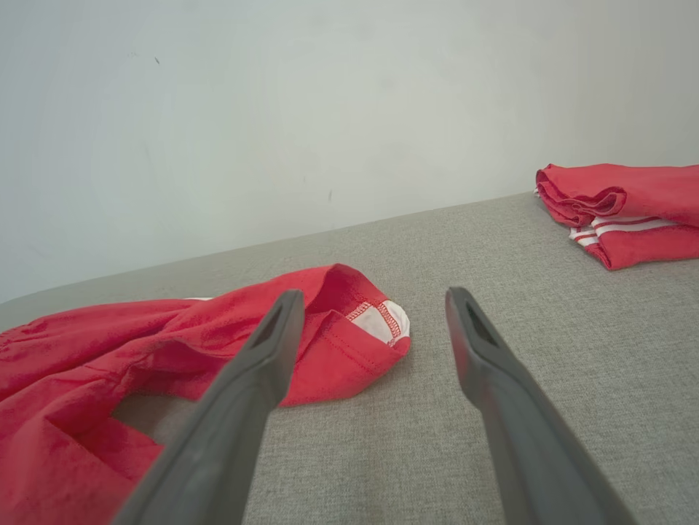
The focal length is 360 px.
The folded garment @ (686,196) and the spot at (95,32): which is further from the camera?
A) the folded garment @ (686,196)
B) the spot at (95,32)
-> B
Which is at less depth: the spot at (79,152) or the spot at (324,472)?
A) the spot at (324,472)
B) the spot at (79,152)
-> A
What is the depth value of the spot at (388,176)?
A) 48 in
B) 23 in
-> B
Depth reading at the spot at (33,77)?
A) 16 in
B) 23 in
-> B
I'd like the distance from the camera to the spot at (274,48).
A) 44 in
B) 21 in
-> B
